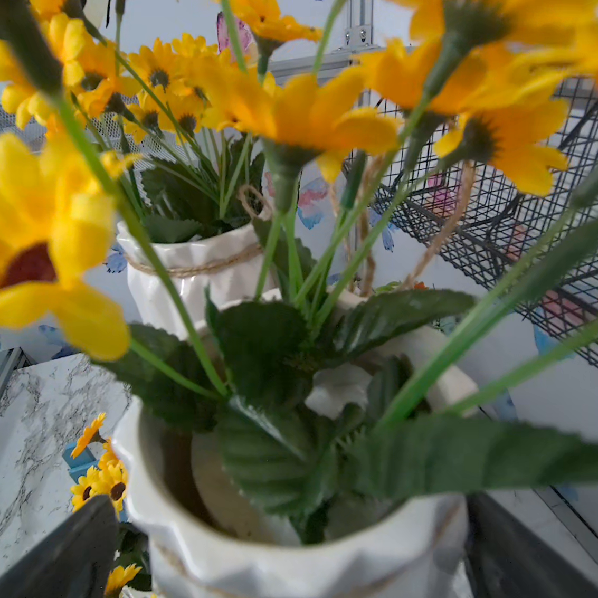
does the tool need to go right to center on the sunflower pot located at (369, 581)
Yes.
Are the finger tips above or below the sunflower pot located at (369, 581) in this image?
Above.
